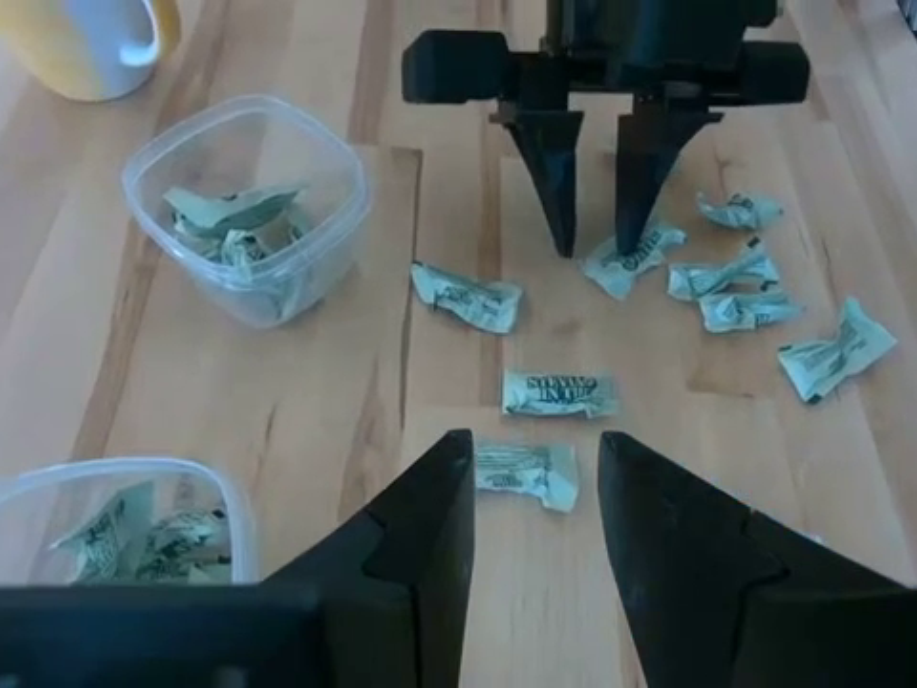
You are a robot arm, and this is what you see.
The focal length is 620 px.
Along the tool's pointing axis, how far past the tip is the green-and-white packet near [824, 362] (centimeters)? 18.2
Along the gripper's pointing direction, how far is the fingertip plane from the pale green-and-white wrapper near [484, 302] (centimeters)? 18.4
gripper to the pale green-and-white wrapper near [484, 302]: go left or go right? left
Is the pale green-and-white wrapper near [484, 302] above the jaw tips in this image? yes
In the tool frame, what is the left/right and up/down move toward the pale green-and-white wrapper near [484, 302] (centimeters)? left 1.0 / down 2.3
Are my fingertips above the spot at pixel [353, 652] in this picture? yes
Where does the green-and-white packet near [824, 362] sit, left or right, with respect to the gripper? right
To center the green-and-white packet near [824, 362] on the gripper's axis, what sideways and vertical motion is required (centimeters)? right 15.4 / down 5.2
